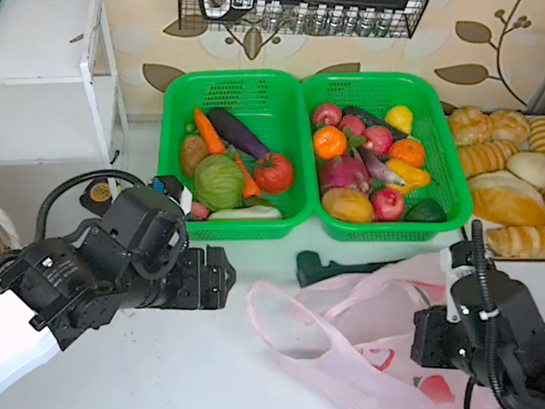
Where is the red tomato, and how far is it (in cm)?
(272, 175), 104.3 cm
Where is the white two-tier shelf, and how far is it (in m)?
(43, 85), 0.825 m
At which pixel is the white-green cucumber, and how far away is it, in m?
(255, 213), 1.023 m
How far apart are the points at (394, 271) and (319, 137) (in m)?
0.289
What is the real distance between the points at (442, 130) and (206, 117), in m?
0.456
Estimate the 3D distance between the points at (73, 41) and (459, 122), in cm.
74.9
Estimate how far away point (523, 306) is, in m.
0.548
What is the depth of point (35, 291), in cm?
48.1
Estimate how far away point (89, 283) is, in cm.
48.5
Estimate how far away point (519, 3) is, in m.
1.050
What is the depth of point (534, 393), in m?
0.520
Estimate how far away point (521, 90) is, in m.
1.198
